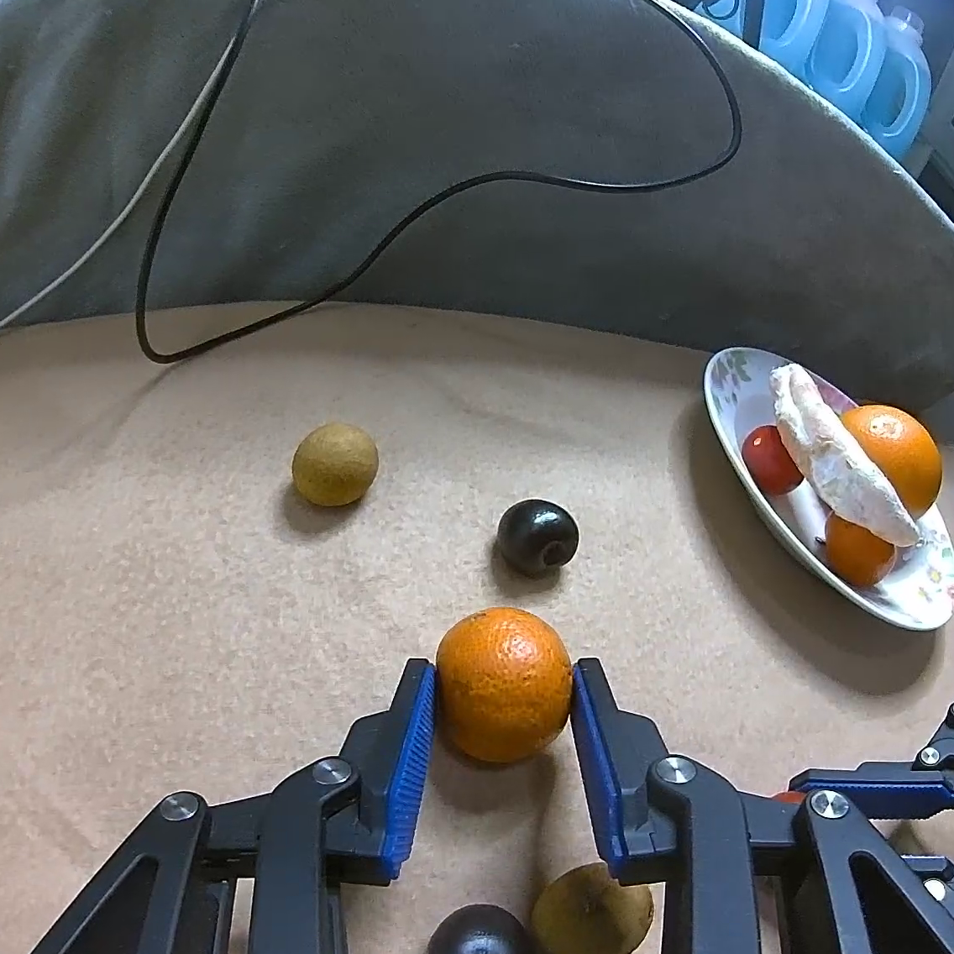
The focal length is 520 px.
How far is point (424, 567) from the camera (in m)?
0.151
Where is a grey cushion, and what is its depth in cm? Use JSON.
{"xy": [431, 134], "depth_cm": 16.3}
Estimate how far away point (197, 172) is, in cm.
14.6
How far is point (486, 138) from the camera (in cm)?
16.9
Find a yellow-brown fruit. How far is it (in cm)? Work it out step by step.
Position in the image: (336, 463)
Endpoints: (335, 422), (335, 507)
Apparent span = 507 - 422 = 85 px
Real span ≈ 2.5 cm
Distance = focal length · real span / apparent span = 520 · 2.5 / 85 = 15.3 cm
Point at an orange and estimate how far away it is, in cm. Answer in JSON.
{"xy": [504, 686], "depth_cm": 10.5}
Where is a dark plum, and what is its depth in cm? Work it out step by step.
Position in the image: (537, 537)
Endpoints: (507, 566), (564, 509)
Apparent span = √((564 - 507)² + (566 - 509)²) = 81 px
Real span ≈ 2.4 cm
Distance = focal length · real span / apparent span = 520 · 2.4 / 81 = 15.4 cm
